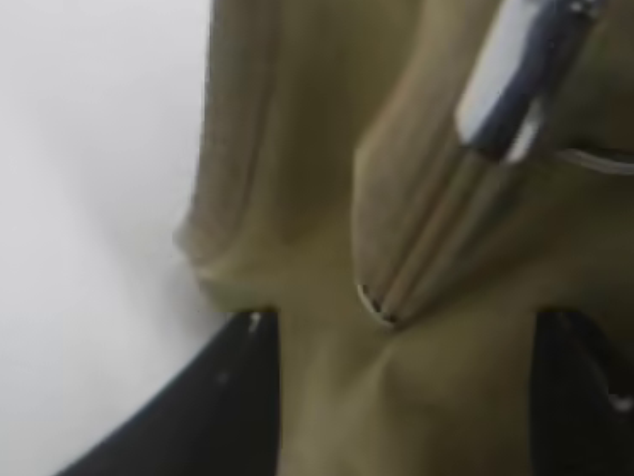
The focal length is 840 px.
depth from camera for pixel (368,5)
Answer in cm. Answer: 12.3
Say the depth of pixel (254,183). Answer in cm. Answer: 15.9
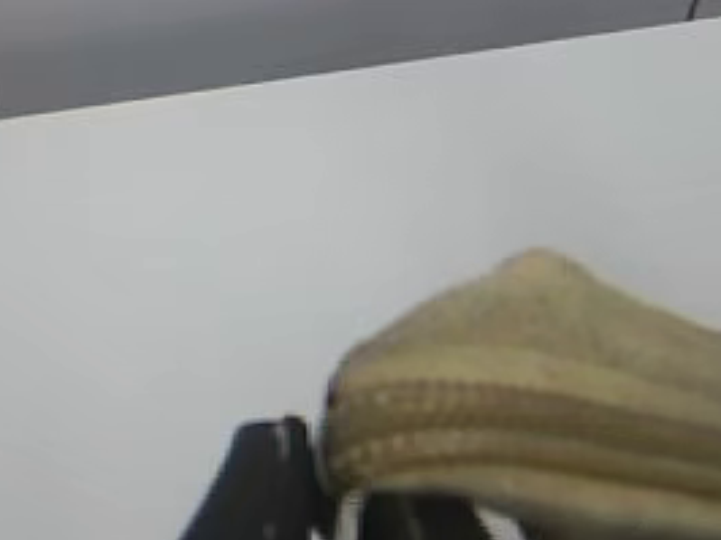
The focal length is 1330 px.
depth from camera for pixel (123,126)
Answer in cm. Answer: 47.8
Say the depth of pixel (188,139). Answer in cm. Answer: 47.6
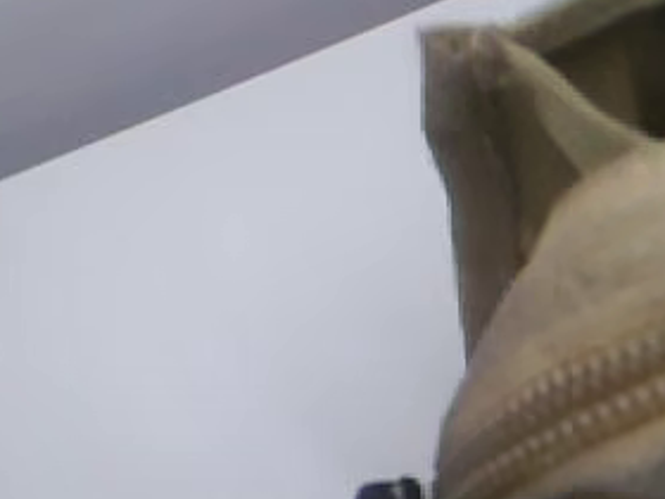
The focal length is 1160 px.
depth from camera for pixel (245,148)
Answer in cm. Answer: 46.4
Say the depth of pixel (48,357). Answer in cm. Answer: 40.3
